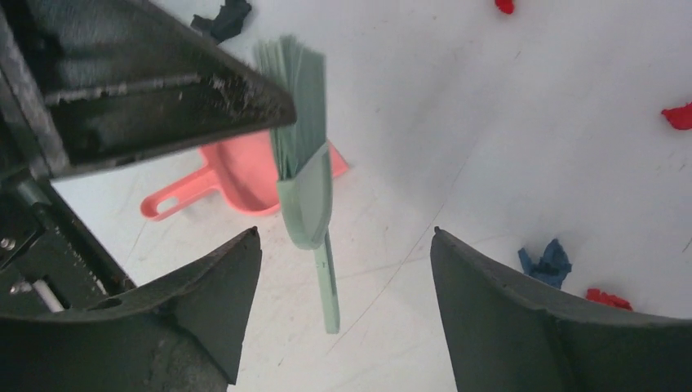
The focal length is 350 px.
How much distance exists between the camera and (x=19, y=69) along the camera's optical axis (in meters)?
0.095

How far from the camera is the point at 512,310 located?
7.6 cm

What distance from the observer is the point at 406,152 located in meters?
0.375

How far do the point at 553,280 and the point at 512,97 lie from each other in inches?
7.54

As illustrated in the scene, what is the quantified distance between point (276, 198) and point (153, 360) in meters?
0.321

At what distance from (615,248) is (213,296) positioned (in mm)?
360

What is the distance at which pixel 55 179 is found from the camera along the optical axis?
10.7 cm

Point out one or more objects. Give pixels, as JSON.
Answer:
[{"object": "brush", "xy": [306, 196]}]

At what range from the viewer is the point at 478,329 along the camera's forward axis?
0.094 m

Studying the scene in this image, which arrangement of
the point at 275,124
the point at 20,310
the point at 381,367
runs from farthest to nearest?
the point at 20,310 > the point at 381,367 > the point at 275,124

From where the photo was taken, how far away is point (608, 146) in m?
0.343

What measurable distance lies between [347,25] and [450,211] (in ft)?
0.847

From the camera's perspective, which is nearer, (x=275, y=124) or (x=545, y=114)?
(x=275, y=124)

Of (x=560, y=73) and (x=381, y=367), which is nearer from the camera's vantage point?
(x=381, y=367)

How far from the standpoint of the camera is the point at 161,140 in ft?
0.412

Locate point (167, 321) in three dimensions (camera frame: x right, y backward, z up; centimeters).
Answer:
(-3.7, -7.1, -2.6)

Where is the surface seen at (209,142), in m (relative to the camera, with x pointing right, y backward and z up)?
(-0.053, -0.134, 0.020)

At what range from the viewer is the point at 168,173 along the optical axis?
1.359ft
